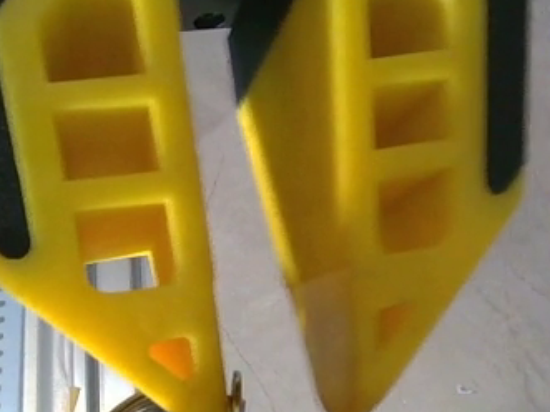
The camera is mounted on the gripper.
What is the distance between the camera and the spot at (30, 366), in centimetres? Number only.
38.4

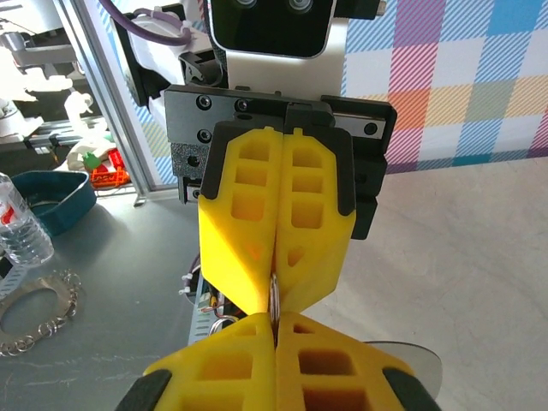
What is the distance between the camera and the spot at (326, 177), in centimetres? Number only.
11.3

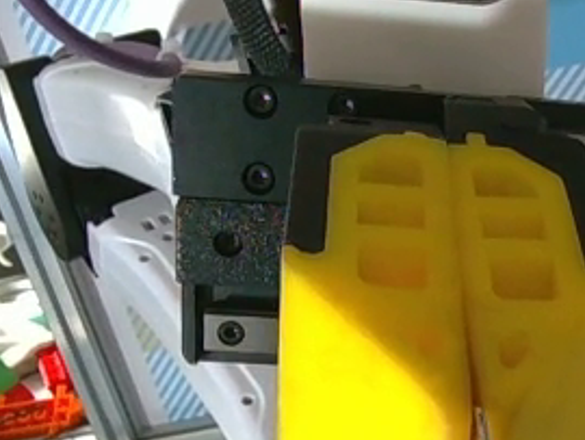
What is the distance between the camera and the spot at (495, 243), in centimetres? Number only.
12.1

